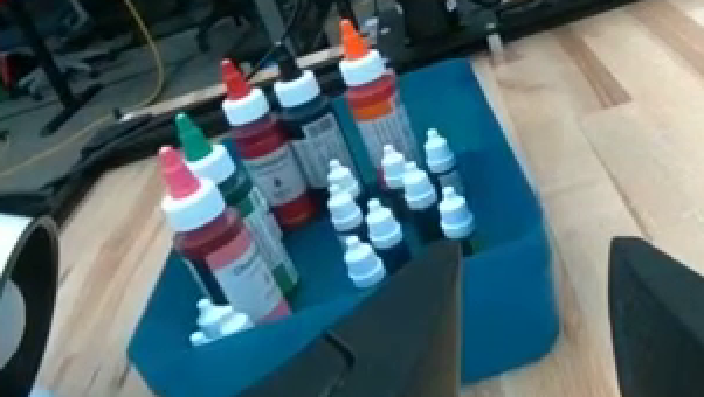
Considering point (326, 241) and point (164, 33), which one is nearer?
point (326, 241)

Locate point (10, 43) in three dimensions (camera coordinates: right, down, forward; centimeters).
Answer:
(-158.6, -74.2, 379.8)

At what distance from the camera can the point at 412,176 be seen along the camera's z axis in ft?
1.385

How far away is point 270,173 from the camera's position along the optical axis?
49.6 centimetres

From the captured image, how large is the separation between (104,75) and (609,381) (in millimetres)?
3822

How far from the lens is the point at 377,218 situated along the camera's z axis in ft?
1.350

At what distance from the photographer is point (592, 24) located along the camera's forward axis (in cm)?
68.9

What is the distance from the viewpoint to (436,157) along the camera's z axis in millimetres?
423

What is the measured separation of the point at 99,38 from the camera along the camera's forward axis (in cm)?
378.8

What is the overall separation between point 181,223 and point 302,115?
13.4 centimetres

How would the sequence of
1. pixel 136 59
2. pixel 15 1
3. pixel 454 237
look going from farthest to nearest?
pixel 136 59, pixel 15 1, pixel 454 237

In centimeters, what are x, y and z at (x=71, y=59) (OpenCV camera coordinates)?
(-133.0, -67.8, 384.8)

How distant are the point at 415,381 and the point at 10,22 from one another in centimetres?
412.4

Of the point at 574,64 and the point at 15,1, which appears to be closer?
the point at 574,64

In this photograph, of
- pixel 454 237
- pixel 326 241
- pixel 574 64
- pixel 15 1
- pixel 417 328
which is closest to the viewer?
pixel 417 328

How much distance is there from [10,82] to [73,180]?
3446mm

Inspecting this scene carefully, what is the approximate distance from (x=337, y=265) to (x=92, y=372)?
0.155m

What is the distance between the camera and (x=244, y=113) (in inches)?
18.60

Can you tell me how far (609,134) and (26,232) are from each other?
1.139 ft

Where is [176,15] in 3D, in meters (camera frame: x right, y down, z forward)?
(-0.802, -0.860, 3.637)

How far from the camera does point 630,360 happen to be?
0.297ft

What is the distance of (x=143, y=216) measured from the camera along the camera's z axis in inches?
26.30

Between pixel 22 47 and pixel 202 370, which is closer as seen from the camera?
pixel 202 370
